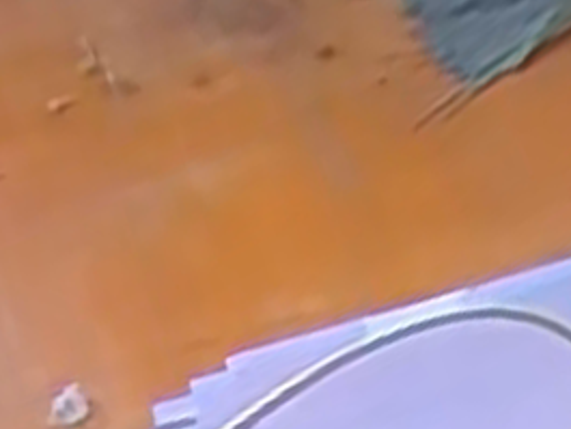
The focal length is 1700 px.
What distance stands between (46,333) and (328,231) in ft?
0.38

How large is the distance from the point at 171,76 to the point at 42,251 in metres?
0.16

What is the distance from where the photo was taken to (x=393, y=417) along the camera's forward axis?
520 millimetres

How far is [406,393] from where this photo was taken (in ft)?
1.69

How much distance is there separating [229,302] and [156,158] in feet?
0.39

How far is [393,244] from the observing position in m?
0.63

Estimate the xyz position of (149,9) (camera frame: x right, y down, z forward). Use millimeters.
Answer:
(-64, -97, 817)

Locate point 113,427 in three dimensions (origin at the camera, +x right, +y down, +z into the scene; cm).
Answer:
(-5.7, 7.1, 57.2)

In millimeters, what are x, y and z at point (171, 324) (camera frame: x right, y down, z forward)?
(-39, 38, 587)

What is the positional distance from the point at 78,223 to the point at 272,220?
0.238 feet

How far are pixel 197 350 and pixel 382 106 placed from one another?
0.19 meters

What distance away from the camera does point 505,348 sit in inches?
20.27

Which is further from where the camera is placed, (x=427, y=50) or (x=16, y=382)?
(x=427, y=50)

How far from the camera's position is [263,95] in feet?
2.46

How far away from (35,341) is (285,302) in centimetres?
8.7

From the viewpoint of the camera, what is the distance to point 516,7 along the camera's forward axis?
77.9 centimetres

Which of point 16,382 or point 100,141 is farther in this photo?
point 100,141

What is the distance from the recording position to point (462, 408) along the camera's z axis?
52.6 centimetres

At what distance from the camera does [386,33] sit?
30.68 inches

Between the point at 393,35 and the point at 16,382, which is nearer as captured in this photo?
the point at 16,382

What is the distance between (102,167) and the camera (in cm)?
69.2
